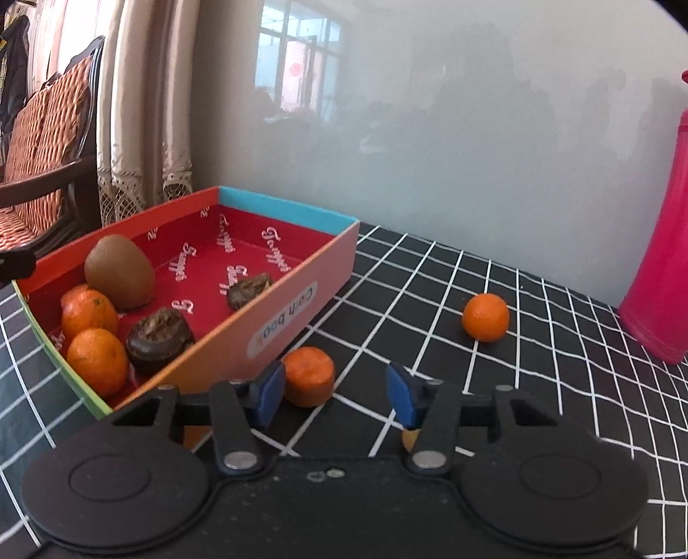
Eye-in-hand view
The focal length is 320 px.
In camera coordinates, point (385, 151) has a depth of 41.4 centimetres.
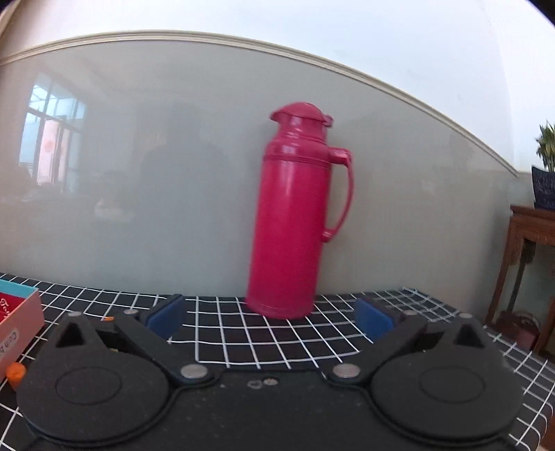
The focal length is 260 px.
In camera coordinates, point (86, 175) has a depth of 40.6 centimetres.
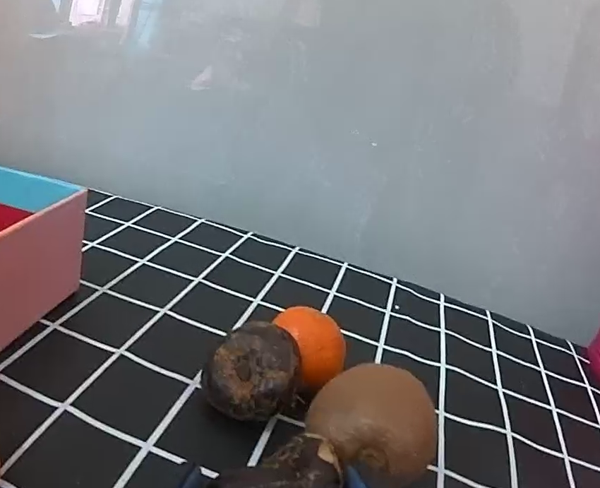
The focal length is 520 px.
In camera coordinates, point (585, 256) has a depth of 39.2 centimetres.
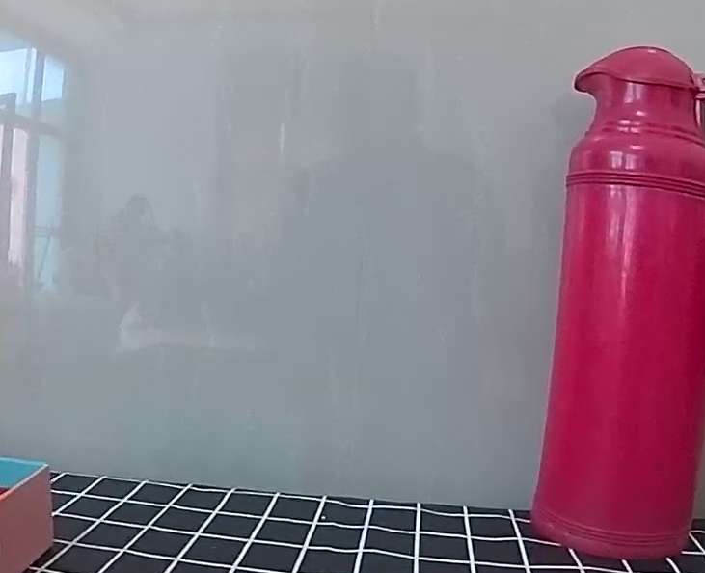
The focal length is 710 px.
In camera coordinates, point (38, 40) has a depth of 63.0 centimetres.
